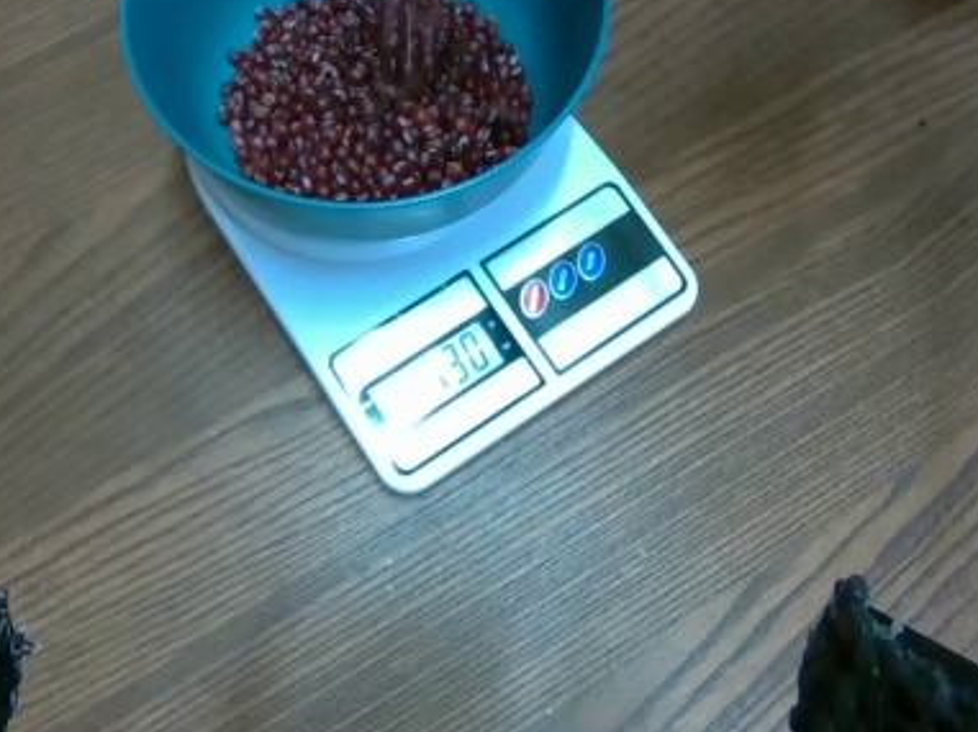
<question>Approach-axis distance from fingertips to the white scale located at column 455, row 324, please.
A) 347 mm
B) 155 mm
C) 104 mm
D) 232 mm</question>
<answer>D) 232 mm</answer>
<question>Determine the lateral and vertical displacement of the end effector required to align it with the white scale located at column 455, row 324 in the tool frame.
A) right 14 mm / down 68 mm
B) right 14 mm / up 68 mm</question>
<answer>A) right 14 mm / down 68 mm</answer>
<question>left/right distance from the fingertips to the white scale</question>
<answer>Right 14 mm.</answer>
